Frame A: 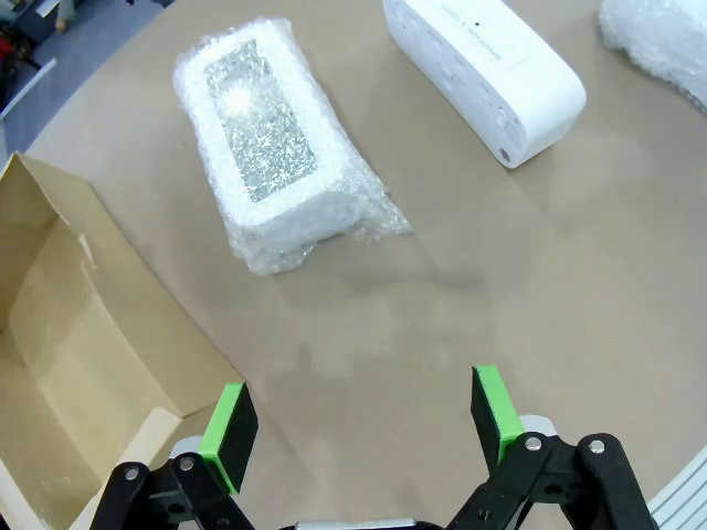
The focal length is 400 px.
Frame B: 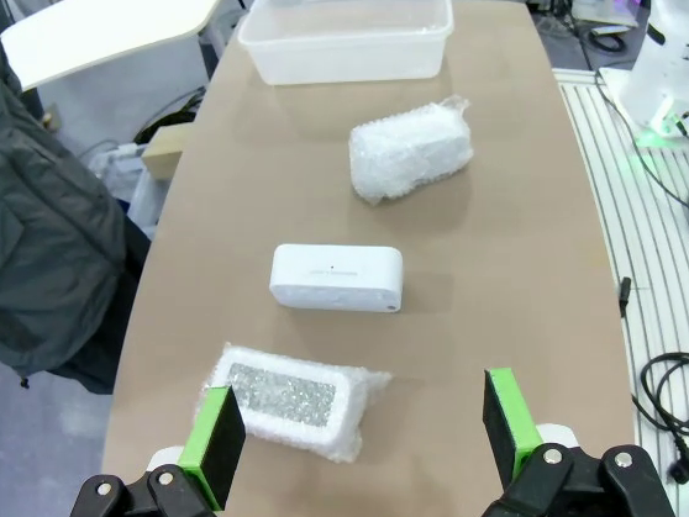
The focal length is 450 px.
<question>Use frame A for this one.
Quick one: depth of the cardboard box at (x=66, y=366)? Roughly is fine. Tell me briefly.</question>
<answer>28 centimetres or so.</answer>
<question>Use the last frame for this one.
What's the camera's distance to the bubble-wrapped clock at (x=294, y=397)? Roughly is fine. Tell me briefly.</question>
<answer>40 centimetres.</answer>
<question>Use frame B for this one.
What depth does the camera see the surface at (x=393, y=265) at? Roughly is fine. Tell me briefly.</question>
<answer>Around 44 centimetres.</answer>
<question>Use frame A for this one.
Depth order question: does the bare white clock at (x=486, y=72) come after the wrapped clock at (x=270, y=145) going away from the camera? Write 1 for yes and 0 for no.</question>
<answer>0</answer>
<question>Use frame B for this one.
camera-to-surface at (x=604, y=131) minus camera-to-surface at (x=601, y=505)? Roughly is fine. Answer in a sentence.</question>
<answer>It's 68 centimetres farther away.</answer>
